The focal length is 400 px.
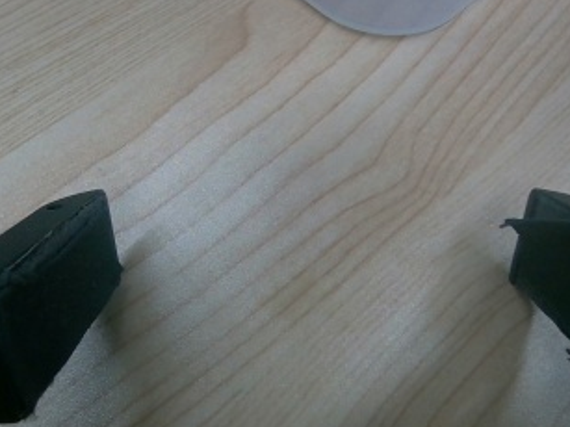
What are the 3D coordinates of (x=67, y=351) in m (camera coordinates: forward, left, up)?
(0.069, 0.038, -0.024)

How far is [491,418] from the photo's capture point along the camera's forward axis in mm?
85

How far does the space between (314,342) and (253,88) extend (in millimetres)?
72

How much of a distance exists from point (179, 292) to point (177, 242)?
0.041ft

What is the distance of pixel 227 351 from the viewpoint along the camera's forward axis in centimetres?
9.0

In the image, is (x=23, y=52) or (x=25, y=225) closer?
(x=25, y=225)

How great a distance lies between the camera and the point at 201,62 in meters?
0.121

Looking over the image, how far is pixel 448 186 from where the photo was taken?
106 millimetres

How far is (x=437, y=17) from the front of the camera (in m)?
0.126

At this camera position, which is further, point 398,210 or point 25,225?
point 398,210

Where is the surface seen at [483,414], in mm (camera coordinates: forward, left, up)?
(86, -43, -43)

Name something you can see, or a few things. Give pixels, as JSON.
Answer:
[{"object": "box", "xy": [388, 6]}]

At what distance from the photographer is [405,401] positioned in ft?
0.284

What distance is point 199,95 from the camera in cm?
11.6

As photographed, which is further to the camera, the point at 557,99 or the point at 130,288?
the point at 557,99

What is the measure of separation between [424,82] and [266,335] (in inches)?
3.32

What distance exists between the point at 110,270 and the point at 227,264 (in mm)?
26

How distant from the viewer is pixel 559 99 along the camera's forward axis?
116 mm
